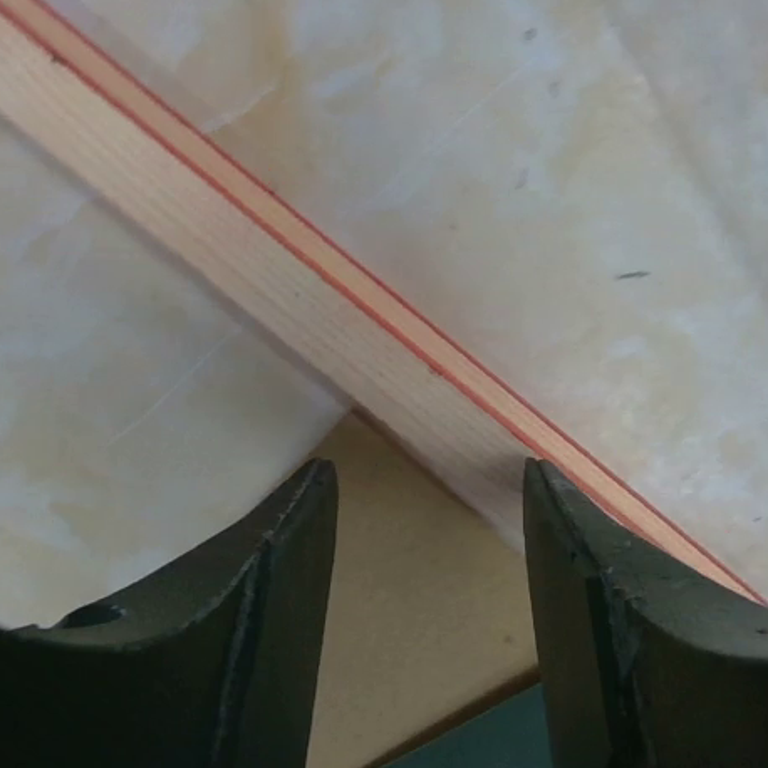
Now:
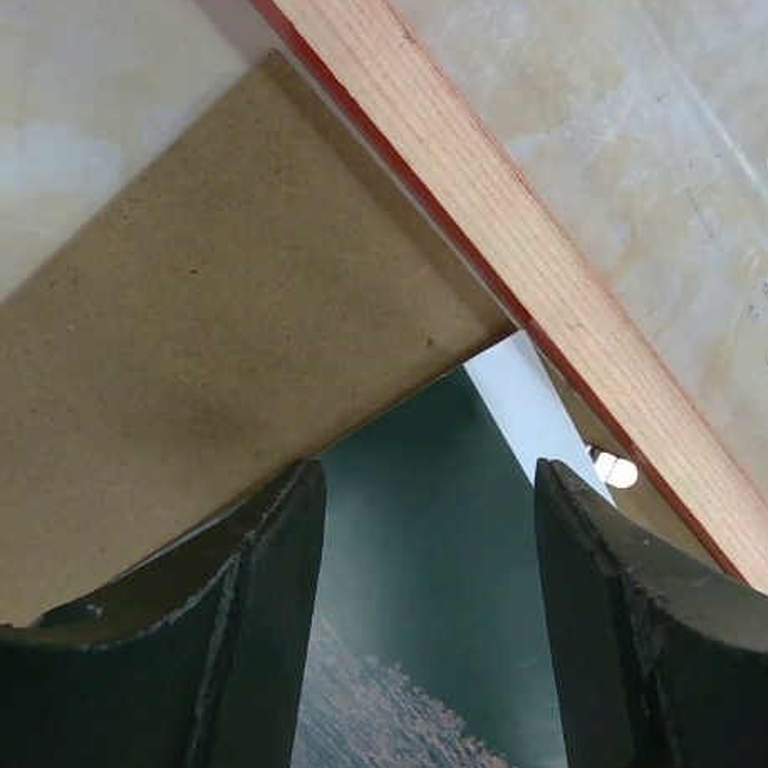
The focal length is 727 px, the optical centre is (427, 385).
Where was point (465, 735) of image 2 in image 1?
out of view
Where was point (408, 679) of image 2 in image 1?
out of view
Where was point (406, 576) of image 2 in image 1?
out of view
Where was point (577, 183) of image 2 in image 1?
hidden
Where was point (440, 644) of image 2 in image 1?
out of view
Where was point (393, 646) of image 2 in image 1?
out of view
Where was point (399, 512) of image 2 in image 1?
out of view
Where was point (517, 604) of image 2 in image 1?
out of view
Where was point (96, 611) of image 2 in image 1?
on the gripper
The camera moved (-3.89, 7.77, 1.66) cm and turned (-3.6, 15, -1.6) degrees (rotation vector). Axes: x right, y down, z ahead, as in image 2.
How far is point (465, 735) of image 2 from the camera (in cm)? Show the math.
In image 1: out of view, so can't triangulate
Depth by eye ≈ 19.7 cm
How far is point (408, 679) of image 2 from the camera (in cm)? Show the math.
In image 1: out of view, so can't triangulate
Depth by eye ≈ 18.8 cm
